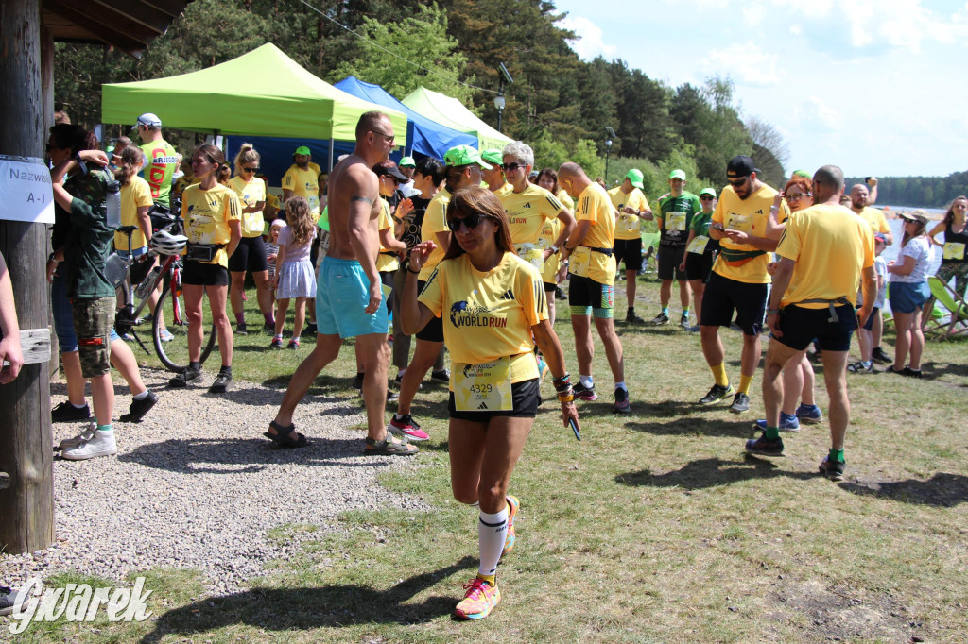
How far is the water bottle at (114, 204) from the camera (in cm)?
492.6
